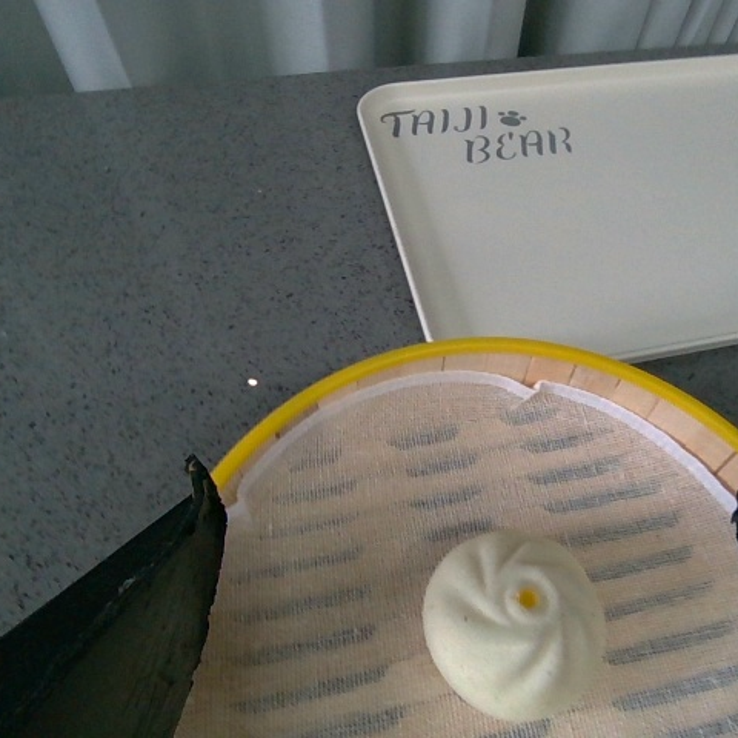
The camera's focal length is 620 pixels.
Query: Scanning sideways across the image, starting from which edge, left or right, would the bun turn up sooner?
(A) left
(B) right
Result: (B)
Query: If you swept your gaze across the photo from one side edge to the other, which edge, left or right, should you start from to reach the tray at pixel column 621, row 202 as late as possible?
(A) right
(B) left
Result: (B)
